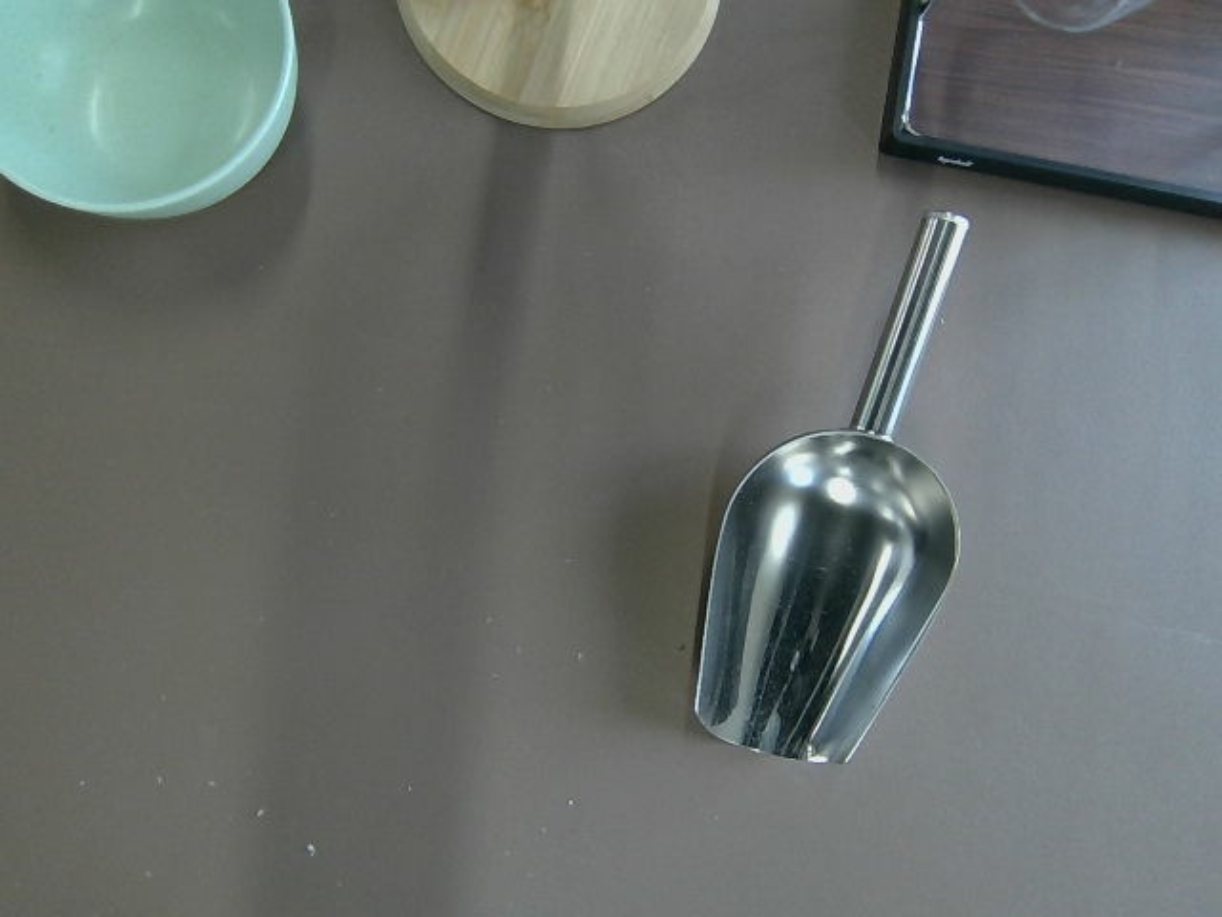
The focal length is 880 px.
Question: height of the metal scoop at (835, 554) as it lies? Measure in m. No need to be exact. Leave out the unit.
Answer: 0.06

